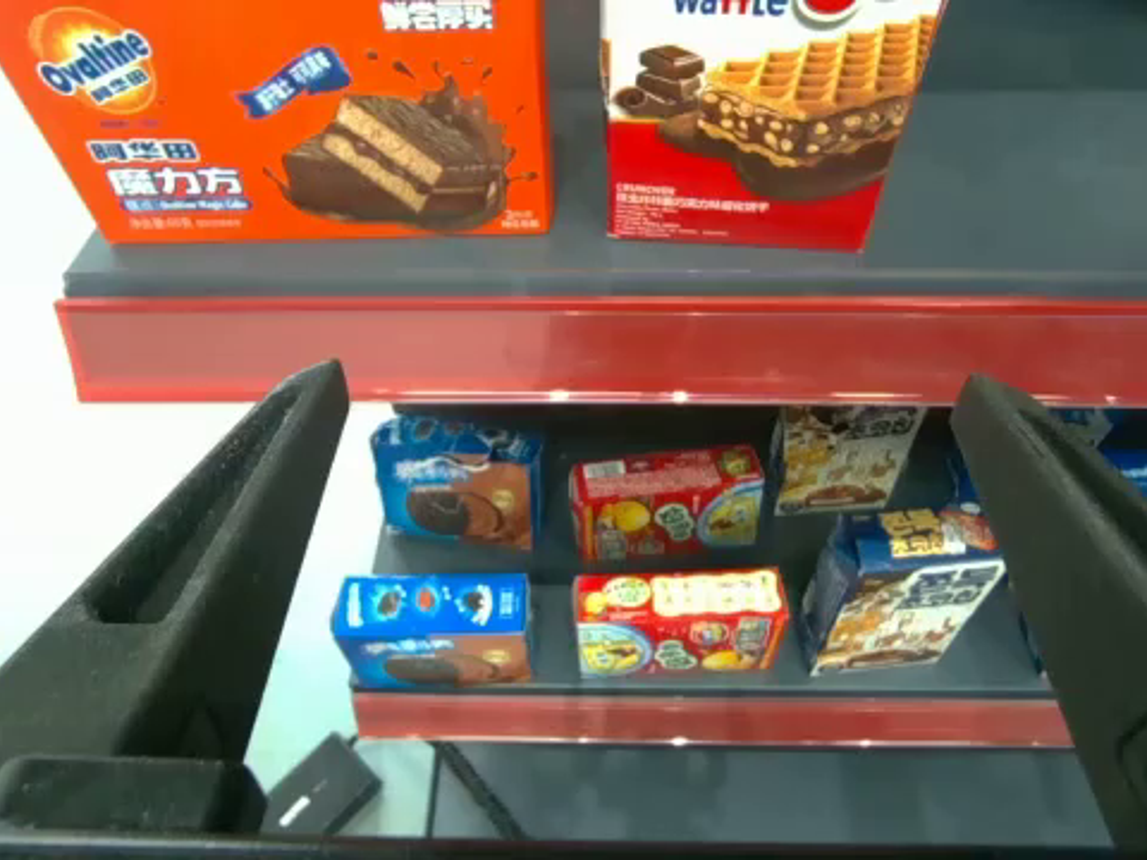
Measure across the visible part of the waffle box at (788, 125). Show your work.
Real span ≈ 9.3 cm
Edge pixels: (610, 125), (904, 125)
Apparent span = 904 - 610 = 294 px
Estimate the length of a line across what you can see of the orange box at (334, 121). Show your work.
Real span ≈ 17.1 cm
Edge pixels: (37, 121), (548, 121)
Apparent span = 548 - 37 = 511 px
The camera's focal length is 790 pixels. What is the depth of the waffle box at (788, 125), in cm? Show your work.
Distance = focal length * real span / apparent span = 790 * 9.3 / 294 = 25.0 cm
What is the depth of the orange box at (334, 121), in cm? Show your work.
Distance = focal length * real span / apparent span = 790 * 17.1 / 511 = 26.4 cm
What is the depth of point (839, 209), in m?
0.273
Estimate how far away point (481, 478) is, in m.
0.583
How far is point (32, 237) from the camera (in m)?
1.587
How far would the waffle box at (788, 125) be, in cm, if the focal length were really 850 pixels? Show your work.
Distance = focal length * real span / apparent span = 850 * 9.3 / 294 = 26.9 cm
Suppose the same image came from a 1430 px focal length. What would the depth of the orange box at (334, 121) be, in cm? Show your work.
Distance = focal length * real span / apparent span = 1430 * 17.1 / 511 = 47.9 cm
